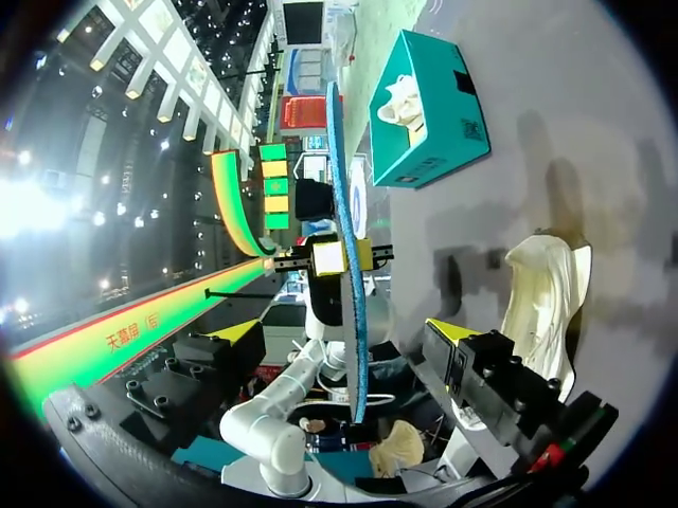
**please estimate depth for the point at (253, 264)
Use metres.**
around 8.164 m

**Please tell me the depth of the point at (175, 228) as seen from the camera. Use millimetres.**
around 5240 mm

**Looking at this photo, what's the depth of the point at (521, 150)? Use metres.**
around 0.248 m

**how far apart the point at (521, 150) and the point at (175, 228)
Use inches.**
around 284.6 in

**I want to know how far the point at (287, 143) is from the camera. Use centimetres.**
around 743.8 cm

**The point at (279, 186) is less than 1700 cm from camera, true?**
yep

